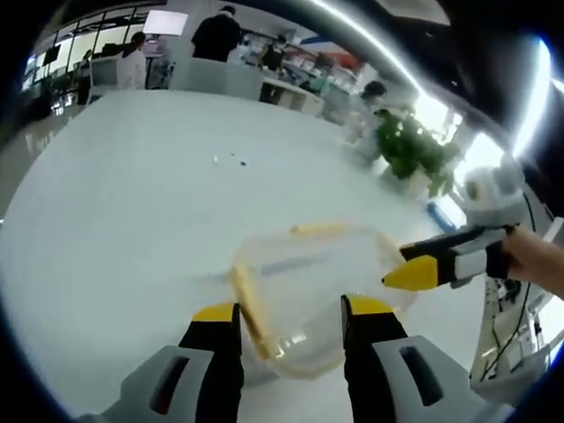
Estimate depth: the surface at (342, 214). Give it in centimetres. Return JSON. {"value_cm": 34.4}
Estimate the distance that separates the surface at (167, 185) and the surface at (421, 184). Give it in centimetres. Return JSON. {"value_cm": 68.3}
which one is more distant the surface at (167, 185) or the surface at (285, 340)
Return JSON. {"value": "surface at (167, 185)"}
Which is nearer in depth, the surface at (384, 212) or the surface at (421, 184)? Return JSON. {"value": "surface at (384, 212)"}
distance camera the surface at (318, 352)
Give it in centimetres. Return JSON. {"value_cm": 13.9}
